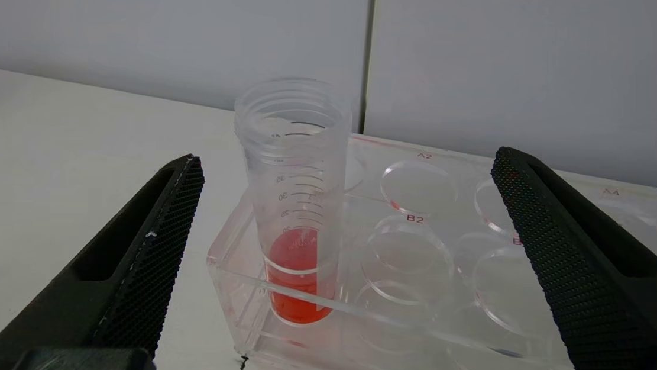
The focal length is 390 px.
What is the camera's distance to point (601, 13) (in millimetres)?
212

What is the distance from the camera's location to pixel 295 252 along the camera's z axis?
0.124 meters

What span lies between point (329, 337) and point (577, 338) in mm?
113

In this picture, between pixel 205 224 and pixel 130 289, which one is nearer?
pixel 130 289

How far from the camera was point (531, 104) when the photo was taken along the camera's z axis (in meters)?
0.257

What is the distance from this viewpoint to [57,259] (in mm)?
208

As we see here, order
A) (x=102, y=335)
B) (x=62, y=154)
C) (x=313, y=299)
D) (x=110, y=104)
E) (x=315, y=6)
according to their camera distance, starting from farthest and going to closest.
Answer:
1. (x=110, y=104)
2. (x=62, y=154)
3. (x=315, y=6)
4. (x=313, y=299)
5. (x=102, y=335)

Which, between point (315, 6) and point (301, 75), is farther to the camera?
point (301, 75)

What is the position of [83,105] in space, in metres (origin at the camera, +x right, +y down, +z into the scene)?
(-0.207, -0.067, 0.316)

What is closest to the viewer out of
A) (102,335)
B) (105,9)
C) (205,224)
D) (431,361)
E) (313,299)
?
(102,335)

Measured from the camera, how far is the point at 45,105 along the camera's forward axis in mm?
316

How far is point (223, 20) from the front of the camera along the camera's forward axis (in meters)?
0.273

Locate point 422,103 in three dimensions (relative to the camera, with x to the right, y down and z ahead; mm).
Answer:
(67, -58, 277)

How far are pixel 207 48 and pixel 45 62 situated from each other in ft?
0.599

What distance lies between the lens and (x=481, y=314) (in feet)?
0.589

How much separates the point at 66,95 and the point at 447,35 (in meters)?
0.316

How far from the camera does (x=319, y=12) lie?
0.824 ft

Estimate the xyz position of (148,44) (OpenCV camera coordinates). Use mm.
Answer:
(-147, -114, 306)

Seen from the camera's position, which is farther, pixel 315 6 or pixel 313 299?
pixel 315 6

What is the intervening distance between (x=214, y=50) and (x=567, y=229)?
0.274m

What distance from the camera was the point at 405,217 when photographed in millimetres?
216

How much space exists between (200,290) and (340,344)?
76mm

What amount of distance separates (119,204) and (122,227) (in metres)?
0.169
